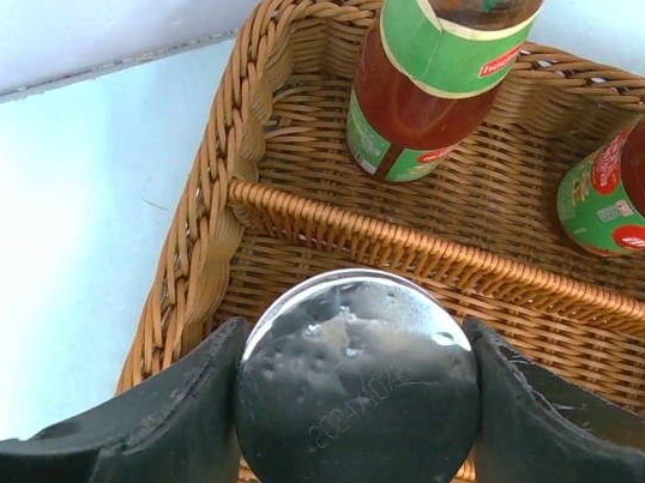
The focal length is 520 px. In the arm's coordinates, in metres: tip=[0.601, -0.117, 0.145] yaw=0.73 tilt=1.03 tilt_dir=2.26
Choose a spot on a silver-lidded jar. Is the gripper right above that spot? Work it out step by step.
Silver-lidded jar: at (356, 386)
Spot straight below the gripper: (359, 329)
Offset right in the image ~ -0.003 m
Offset up in the image ~ -0.014 m
Image right, in the arm's axes = (cos(yaw), sin(yaw)) = (cos(0.73), sin(0.73)) = (0.745, 0.667)
Image up, in the arm's axes = (-sin(yaw), cos(yaw)) = (-0.667, 0.745)
Move = offset right * image right + offset up * image up = -0.003 * (0.745, 0.667) + (-0.014) * (-0.667, 0.745) = (0.007, -0.012) m
Target = tip + move = (0.601, -0.117) + (0.007, -0.012) = (0.608, -0.129) m
Distance to move = sqrt(0.007**2 + (-0.012)**2) = 0.014 m
Lined up (within 0.02 m)? 0.014 < 0.02, so yes
